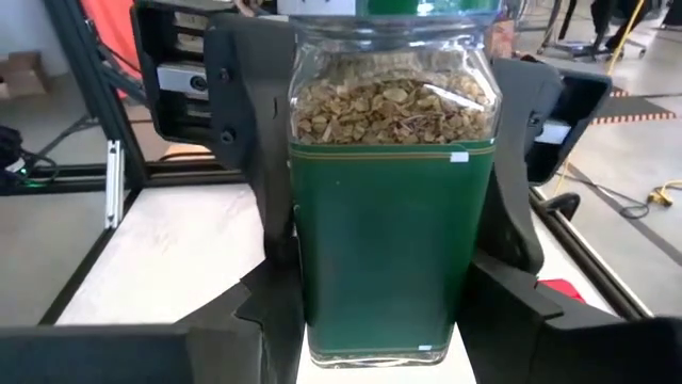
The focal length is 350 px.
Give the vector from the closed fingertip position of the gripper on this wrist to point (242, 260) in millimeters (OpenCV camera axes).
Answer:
(-169, 84, 421)

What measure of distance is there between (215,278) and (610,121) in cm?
327.1

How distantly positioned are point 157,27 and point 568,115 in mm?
182

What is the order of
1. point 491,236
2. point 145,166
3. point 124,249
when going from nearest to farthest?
point 491,236 < point 124,249 < point 145,166

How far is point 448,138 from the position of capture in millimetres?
69

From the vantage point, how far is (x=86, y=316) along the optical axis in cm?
45.1

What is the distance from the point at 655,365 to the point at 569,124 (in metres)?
0.150

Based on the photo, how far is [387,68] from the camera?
0.065 m

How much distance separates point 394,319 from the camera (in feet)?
0.305

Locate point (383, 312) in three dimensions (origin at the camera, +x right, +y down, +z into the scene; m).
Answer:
(0.010, 0.031, 0.091)

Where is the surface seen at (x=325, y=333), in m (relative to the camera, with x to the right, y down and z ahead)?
(-0.005, 0.038, 0.094)

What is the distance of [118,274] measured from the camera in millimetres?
508

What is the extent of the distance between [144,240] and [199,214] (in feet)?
0.318

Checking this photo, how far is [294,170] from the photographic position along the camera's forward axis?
75 millimetres

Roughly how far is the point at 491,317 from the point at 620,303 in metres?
0.508

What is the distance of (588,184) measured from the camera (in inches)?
80.87

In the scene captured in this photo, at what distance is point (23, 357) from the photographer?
0.035 m

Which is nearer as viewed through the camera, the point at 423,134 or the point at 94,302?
the point at 423,134

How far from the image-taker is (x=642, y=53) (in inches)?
144.68

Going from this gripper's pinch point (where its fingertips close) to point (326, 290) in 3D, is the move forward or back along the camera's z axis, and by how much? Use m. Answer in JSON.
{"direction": "back", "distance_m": 0.022}

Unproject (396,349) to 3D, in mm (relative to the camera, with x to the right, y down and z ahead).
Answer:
(15, 45, 99)

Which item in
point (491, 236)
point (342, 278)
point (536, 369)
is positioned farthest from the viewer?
point (491, 236)

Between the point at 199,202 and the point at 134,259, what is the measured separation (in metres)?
0.156

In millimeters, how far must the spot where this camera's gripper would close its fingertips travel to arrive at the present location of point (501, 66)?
87

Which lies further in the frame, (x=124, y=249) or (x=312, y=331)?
(x=124, y=249)

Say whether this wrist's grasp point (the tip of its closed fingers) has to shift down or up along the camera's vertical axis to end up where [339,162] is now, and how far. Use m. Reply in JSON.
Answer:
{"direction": "up", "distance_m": 0.025}

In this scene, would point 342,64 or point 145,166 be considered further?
point 145,166
